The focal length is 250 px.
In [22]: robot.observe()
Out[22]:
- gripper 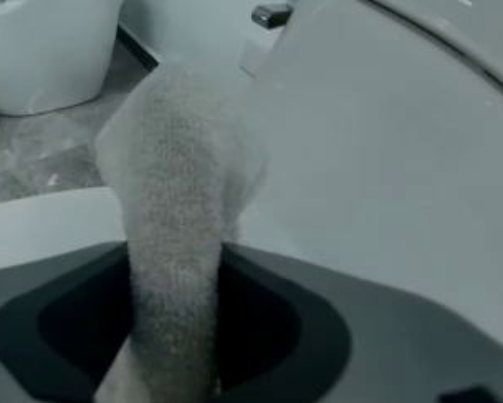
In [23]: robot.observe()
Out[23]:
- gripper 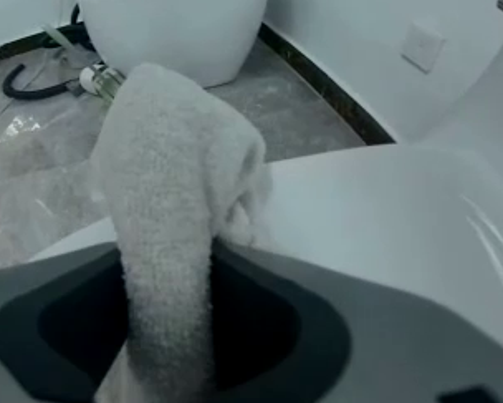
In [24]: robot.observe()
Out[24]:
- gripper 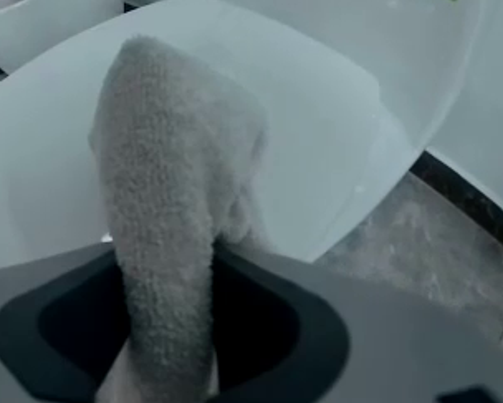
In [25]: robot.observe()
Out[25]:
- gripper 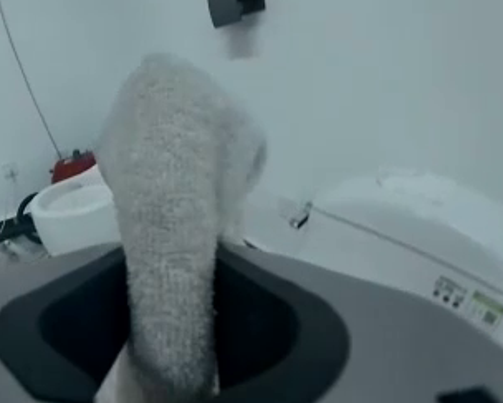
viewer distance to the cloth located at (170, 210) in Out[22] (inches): 3.4
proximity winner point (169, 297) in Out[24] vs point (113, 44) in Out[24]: point (169, 297) in Out[24]
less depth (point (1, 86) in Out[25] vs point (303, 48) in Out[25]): point (303, 48) in Out[25]
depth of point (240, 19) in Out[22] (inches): 20.2
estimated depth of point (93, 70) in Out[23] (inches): 27.6
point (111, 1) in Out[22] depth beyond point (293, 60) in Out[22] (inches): 11.5
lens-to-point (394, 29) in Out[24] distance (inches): 9.1
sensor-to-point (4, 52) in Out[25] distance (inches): 29.8
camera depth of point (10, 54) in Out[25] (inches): 31.0
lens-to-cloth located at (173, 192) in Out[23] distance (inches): 3.4
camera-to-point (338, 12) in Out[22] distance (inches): 5.7
